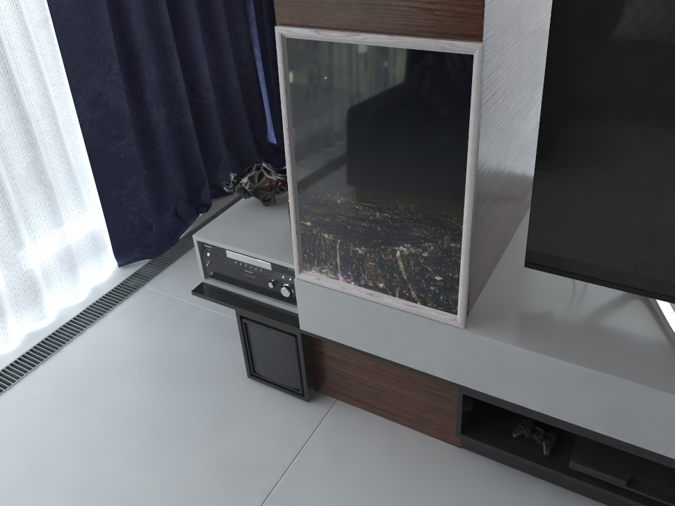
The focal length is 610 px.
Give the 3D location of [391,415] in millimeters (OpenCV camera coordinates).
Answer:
(166, 500, 1948)

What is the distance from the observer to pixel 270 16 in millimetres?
3069

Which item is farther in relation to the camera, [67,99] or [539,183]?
[67,99]

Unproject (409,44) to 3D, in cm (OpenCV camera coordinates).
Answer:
(15, -43, 125)

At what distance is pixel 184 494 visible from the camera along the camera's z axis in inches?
70.9

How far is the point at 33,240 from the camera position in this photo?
2.39m

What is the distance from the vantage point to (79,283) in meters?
2.57

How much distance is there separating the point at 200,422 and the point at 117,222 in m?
1.10

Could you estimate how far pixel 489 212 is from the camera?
1541mm

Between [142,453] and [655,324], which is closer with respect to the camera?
[655,324]

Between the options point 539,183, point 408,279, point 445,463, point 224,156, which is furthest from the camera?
point 224,156

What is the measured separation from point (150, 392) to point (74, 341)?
458 mm

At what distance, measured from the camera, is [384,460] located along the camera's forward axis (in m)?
1.85

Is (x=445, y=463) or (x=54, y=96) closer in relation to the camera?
(x=445, y=463)

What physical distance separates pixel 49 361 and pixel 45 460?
461mm

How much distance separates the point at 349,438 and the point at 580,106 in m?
1.18

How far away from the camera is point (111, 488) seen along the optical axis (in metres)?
1.83

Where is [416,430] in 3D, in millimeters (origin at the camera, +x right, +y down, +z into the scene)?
(242, 539, 1923)

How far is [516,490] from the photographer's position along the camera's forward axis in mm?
1740

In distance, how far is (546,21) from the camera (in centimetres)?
162

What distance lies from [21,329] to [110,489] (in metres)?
0.94

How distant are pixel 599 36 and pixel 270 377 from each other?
1433 millimetres

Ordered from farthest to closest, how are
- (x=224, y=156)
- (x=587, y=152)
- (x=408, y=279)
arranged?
(x=224, y=156) > (x=408, y=279) > (x=587, y=152)
